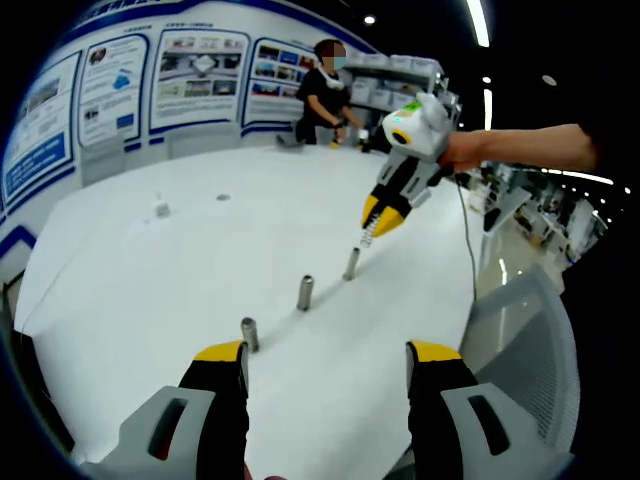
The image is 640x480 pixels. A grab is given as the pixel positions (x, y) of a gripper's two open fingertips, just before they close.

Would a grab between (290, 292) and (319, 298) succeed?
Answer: Yes

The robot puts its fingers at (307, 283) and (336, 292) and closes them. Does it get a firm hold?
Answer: No

